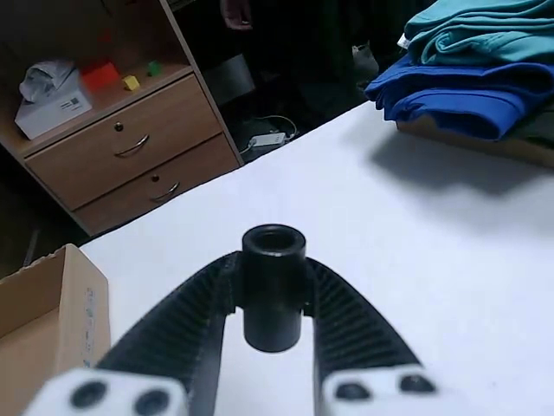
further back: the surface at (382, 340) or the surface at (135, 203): The surface at (135, 203).
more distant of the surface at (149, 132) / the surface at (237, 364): The surface at (149, 132).
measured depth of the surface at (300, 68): 168.0 centimetres.
